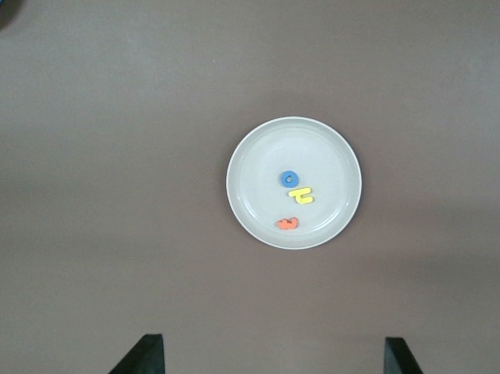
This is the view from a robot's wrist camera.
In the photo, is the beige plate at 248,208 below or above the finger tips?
In the photo, the beige plate at 248,208 is above the finger tips.
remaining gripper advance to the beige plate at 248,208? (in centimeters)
The forward distance from the fingertips along the gripper's axis to the beige plate at 248,208 is 42.2 cm.
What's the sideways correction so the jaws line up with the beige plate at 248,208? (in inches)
The left-right offset of the beige plate at 248,208 with respect to the end effector is 2.7 in left.
